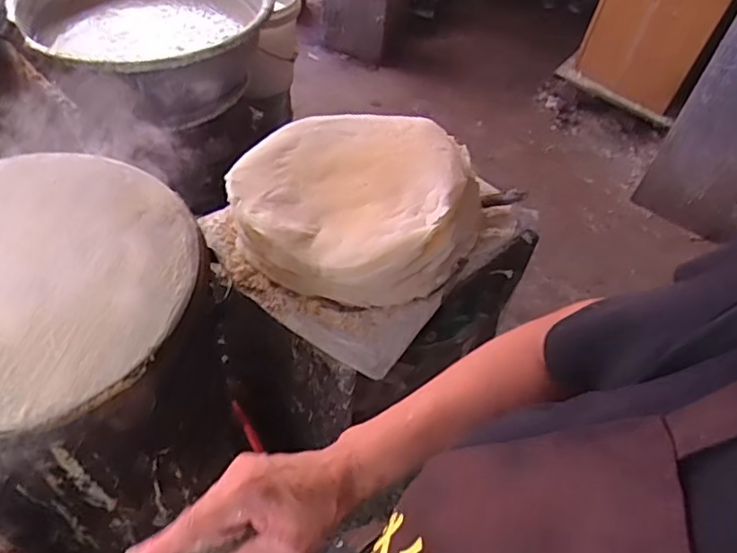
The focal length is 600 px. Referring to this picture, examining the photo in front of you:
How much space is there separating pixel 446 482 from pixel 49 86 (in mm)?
1036

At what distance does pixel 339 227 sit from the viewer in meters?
0.859

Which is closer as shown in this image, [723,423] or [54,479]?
[723,423]

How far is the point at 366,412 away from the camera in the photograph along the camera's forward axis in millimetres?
1015

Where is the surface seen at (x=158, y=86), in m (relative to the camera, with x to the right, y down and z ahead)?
(-0.435, -0.393, 1.206)

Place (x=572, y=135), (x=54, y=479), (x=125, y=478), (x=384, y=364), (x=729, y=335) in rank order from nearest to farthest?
(x=729, y=335) < (x=54, y=479) < (x=125, y=478) < (x=384, y=364) < (x=572, y=135)

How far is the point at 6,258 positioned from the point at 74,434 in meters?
0.195

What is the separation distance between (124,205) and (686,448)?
24.19 inches

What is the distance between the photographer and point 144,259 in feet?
2.030

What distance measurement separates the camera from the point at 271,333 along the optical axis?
39.28 inches

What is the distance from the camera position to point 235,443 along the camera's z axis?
87.3 centimetres

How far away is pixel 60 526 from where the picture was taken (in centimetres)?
68.2

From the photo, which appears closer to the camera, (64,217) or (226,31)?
(64,217)

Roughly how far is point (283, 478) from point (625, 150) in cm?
202.9

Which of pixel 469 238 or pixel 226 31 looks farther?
pixel 226 31

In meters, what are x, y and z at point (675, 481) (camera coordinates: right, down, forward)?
(0.116, 0.077, 0.234)

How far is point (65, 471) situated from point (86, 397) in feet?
0.386

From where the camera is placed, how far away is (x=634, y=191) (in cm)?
202.5

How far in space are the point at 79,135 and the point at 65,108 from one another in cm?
6.3

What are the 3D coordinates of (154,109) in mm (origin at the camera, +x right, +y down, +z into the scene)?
(-462, -360, 1259)

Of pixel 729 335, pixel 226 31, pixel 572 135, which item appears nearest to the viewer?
pixel 729 335

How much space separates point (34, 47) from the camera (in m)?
1.126

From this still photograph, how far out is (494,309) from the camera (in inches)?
45.32
